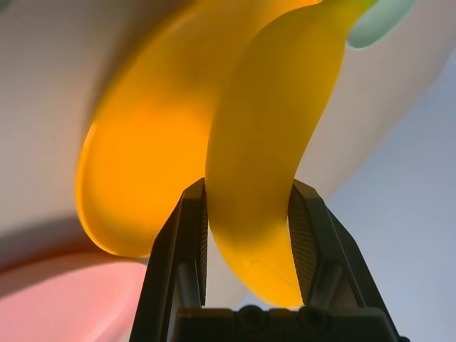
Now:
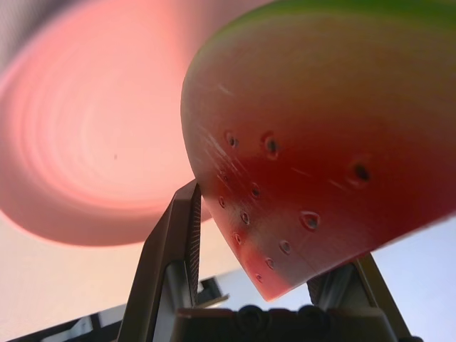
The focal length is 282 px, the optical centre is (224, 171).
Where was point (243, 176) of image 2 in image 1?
moved
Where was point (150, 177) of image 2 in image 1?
out of view
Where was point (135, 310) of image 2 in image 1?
on the gripper
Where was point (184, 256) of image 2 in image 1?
on the gripper
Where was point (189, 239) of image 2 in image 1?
on the gripper
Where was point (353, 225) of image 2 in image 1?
on the gripper
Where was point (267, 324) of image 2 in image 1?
on the gripper
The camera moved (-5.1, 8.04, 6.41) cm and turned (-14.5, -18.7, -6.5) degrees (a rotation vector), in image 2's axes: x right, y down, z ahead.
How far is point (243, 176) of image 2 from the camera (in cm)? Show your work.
Match in image 1: it moved, so can't triangulate
Depth by eye ≈ 8.8 cm
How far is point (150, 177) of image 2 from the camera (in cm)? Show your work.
Match in image 1: out of view, so can't triangulate
Depth by eye ≈ 19.3 cm
